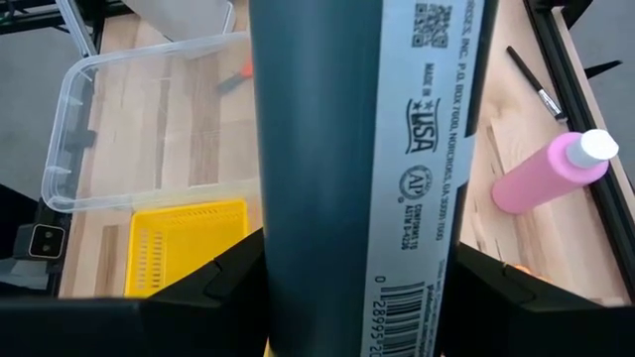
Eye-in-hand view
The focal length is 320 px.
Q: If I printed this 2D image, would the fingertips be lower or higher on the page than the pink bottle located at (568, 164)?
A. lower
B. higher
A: A
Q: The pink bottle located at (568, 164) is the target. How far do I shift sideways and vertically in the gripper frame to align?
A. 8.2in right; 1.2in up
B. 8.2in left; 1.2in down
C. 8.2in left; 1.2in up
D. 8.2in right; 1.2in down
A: D
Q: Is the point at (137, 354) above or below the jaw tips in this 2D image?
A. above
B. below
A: B
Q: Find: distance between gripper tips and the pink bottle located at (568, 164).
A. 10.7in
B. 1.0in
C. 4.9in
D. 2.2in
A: A
